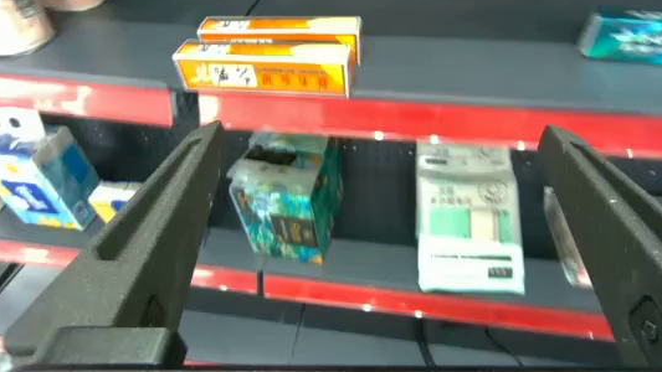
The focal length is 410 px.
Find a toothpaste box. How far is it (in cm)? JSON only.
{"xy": [301, 67], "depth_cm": 43.3}
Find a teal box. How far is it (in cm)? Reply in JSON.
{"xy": [39, 172], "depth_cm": 73.6}
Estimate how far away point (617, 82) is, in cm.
43.7
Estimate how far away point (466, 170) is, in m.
0.749
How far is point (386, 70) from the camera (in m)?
0.480
